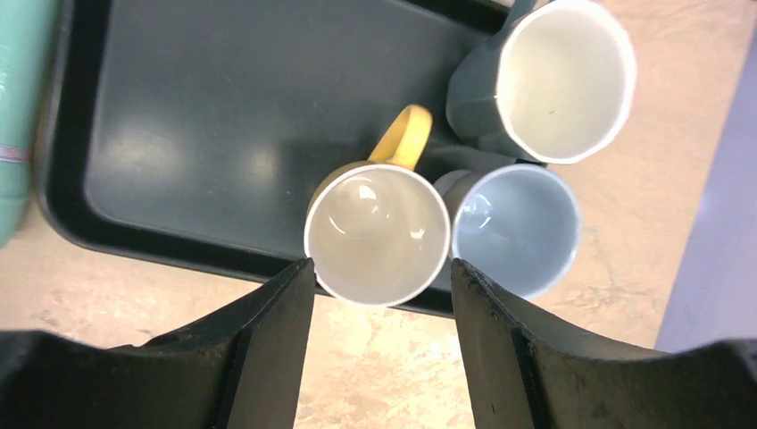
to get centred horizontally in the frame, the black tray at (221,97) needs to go right.
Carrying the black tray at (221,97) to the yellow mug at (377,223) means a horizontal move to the right in the frame.
